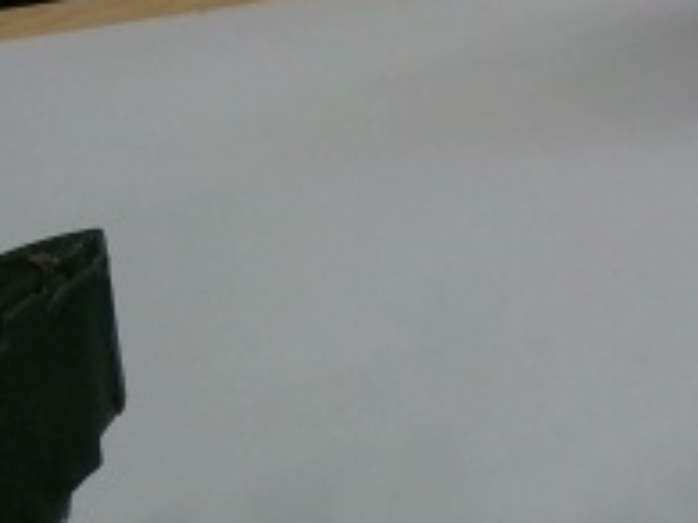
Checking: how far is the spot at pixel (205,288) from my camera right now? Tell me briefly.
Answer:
That's 0.24 m.
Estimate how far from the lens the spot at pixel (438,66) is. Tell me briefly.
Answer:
Maybe 0.34 m.
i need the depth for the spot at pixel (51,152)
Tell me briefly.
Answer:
0.31 m from the camera.
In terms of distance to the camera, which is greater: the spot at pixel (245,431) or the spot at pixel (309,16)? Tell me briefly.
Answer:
Farther: the spot at pixel (309,16)
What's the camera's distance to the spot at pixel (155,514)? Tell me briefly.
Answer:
I'd say 0.18 m.
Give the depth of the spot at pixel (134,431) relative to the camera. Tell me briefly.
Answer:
It's 0.20 m away.
